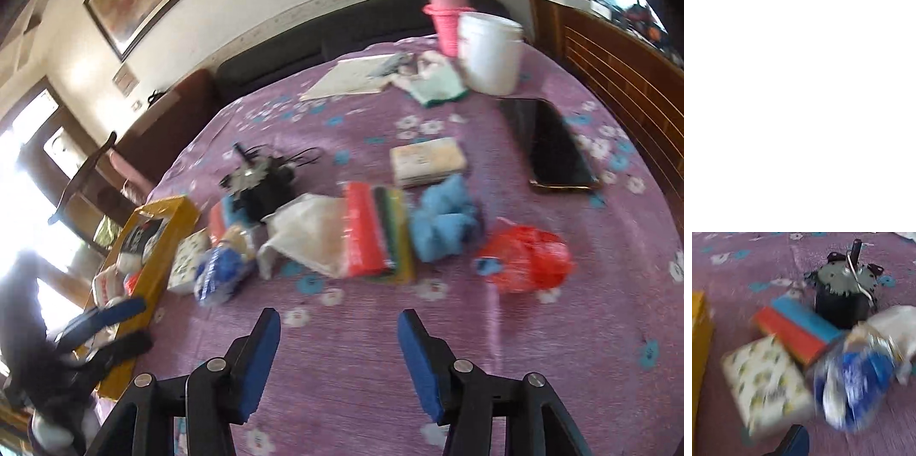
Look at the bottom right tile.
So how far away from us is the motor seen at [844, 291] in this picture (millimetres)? 219 mm
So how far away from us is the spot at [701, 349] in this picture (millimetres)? 217 mm
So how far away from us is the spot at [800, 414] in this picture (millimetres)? 179 mm
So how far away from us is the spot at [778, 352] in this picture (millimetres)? 205 mm
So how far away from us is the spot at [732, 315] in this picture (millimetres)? 273 mm
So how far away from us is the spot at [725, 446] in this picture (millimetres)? 177 mm
